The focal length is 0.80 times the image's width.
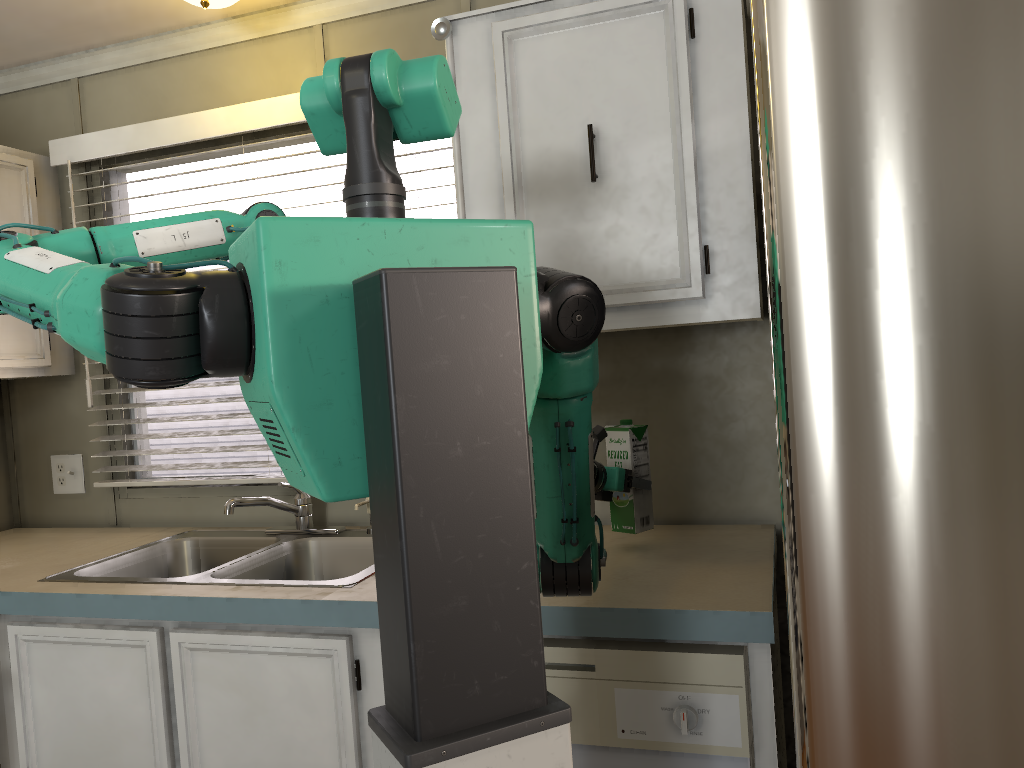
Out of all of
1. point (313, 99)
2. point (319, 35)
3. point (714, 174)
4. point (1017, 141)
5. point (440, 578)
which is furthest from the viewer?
point (319, 35)

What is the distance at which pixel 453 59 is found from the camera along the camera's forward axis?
5.753 ft

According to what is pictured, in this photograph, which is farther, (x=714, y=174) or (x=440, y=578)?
(x=714, y=174)

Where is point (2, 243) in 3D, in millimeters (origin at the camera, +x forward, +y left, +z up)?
(1093, 672, 185)

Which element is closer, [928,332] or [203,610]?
[928,332]

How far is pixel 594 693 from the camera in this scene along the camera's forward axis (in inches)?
54.70

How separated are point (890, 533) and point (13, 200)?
237.9 centimetres

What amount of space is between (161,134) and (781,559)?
194.4 cm

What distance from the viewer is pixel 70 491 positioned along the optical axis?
8.261 feet

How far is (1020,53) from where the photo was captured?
86.7 centimetres

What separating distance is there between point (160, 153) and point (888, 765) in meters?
2.288

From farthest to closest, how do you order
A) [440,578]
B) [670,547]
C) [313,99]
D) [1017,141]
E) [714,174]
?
[670,547], [714,174], [313,99], [1017,141], [440,578]

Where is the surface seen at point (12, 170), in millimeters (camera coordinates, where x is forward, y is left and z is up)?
(2314, 1395, 596)

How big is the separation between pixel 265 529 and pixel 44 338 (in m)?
0.853

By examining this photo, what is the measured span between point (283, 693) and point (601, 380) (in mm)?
979

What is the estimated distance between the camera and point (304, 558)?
2091 millimetres

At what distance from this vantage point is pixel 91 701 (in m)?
1.740

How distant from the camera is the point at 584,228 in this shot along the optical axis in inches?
66.04

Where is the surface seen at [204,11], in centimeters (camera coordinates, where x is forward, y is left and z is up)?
(220.2, 81.7, 99.0)

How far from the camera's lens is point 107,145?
2.319 m

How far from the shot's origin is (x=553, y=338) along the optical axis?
107.6 centimetres

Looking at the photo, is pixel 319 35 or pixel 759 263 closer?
pixel 759 263

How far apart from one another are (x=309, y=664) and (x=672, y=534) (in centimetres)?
82.5
